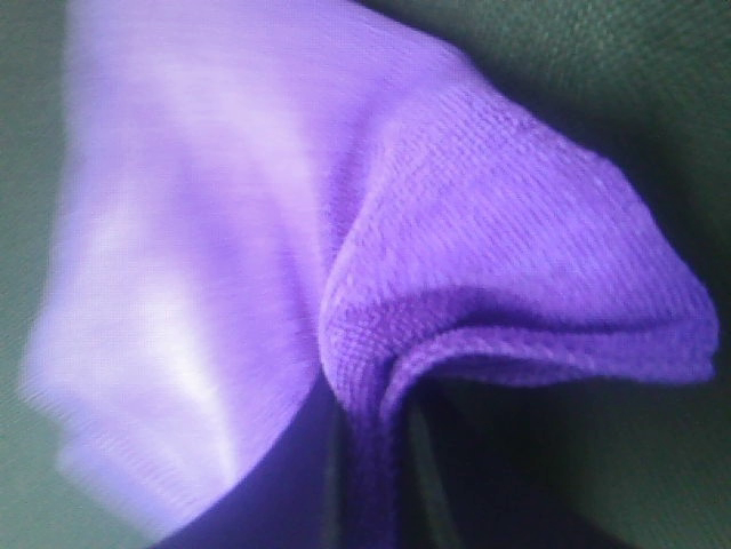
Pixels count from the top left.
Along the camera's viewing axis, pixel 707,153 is 13.0 centimeters out.
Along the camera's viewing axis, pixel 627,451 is 14.6 centimeters out.
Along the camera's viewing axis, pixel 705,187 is 13.1 centimeters out.
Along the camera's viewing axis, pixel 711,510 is 14.0 centimeters out.
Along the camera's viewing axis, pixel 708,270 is 13.3 centimeters out.
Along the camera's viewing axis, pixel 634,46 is 13.3 centimeters out.
